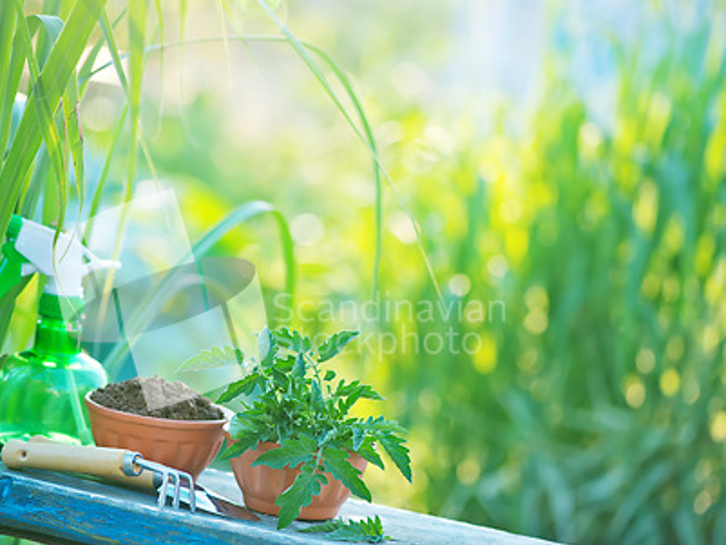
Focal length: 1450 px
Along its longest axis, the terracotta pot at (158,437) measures 0.12 m.
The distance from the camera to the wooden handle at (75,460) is 1.27 m.
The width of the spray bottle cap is 0.11 m.
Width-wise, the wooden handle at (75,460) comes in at 0.02 m.
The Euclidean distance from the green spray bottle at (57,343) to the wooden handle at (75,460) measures 0.17 m.
